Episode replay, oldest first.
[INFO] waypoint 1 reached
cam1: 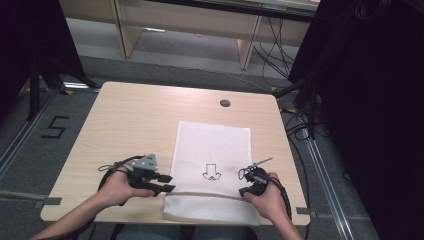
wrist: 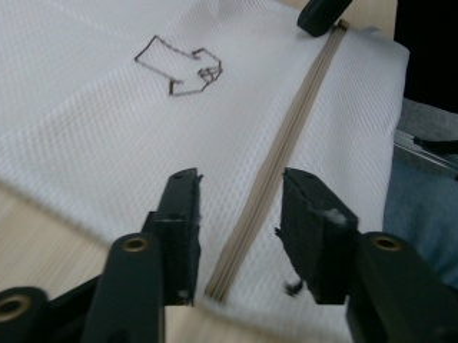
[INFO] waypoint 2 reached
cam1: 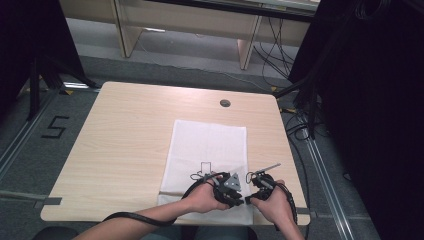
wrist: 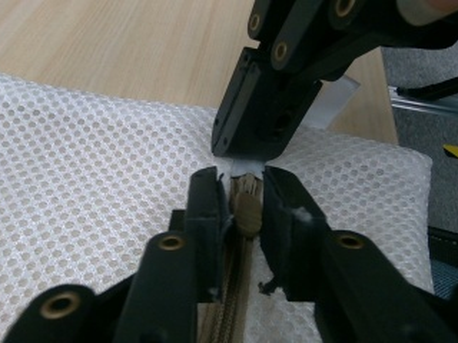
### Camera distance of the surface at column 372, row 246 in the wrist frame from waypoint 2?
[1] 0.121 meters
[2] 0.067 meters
2

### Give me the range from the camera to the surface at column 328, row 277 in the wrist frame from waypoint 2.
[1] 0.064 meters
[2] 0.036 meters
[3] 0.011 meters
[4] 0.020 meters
1

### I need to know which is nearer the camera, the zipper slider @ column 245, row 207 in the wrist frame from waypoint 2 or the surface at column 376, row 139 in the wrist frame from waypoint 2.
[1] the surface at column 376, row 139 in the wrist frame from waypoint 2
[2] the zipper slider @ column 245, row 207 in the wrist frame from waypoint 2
2

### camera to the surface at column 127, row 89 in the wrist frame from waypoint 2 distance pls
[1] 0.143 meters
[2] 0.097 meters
1

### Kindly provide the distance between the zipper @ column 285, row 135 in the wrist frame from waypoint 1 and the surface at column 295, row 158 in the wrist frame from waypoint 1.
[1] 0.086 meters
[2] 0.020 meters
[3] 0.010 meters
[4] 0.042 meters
2

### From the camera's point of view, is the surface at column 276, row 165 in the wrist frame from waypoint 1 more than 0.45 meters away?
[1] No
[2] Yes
1

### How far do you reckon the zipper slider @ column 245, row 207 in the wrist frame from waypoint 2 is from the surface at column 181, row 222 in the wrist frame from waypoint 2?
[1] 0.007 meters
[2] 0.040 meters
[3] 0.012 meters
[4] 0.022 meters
4

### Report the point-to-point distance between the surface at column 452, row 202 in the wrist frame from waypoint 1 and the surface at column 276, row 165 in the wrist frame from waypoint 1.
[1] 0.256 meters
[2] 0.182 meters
2

